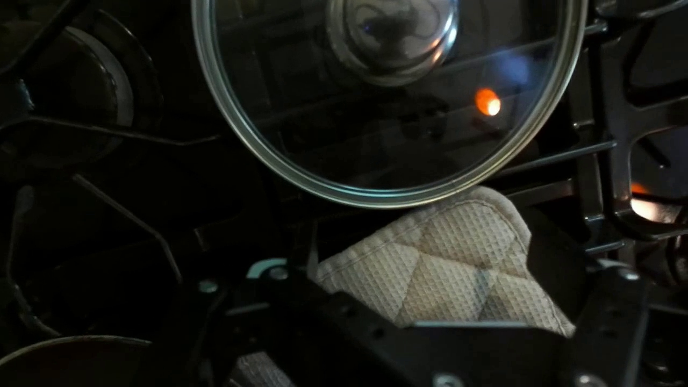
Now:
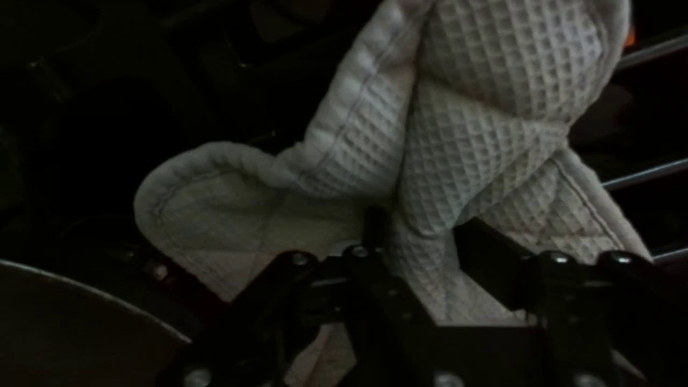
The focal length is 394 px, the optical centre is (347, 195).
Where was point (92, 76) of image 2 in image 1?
[226, 238]
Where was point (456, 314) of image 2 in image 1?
out of view
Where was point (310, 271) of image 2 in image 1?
on the gripper
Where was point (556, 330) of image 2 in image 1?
on the gripper
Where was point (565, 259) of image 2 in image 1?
on the gripper
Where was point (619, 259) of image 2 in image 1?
on the gripper
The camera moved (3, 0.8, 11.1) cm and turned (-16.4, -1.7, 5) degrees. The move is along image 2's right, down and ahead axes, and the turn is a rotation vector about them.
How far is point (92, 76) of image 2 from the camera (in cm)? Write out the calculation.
In image 1: (226, 238)
Lens distortion: small
With the camera's turn undone = (226, 238) rotated by (16.4, 1.7, -5) degrees = (237, 135)
Disparity in x = 237 - 92 = 145 px
Pixels from centre = 237 - 347 = -110 px
Depth = (focal length · move right - pixels from centre · move ahead) / disparity = (394 · 3 - (-110) · 11.1) / 145 = (1182 - (-1221)) / 145 = 2403 / 145 = 16.6 cm
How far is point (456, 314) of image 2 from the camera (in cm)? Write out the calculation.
In image 1: out of view, so can't triangulate
Depth by eye ≈ 16.8 cm
